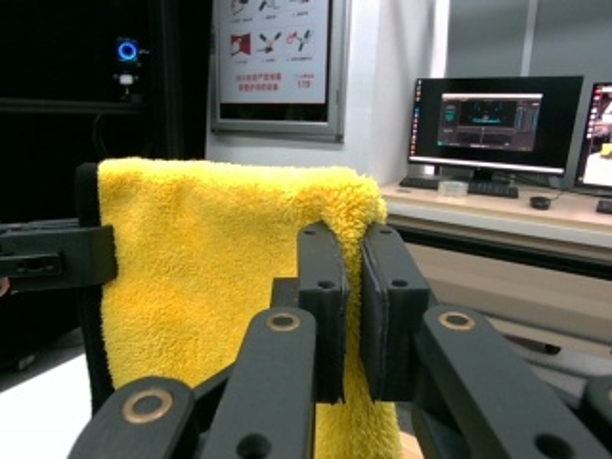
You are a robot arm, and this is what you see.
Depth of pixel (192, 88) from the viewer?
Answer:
150 cm
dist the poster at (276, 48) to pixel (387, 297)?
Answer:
164 cm
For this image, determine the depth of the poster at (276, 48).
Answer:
156 cm
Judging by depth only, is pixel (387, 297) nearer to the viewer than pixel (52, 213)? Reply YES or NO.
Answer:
YES
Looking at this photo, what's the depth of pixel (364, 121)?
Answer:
146 cm
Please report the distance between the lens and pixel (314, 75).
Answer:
151 cm
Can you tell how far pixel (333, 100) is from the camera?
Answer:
149 cm
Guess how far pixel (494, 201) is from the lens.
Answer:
140 cm
